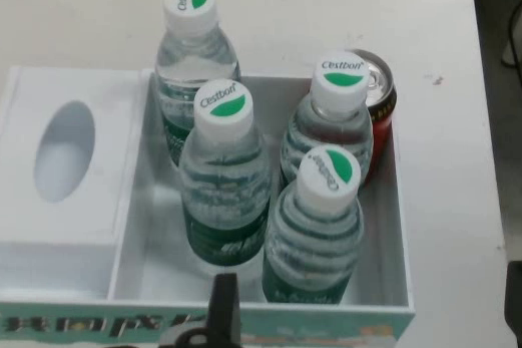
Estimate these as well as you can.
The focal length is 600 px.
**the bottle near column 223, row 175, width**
approximately 5.7 centimeters

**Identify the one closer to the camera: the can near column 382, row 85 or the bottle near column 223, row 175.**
the bottle

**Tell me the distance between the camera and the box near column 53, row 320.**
approximately 40.4 centimeters

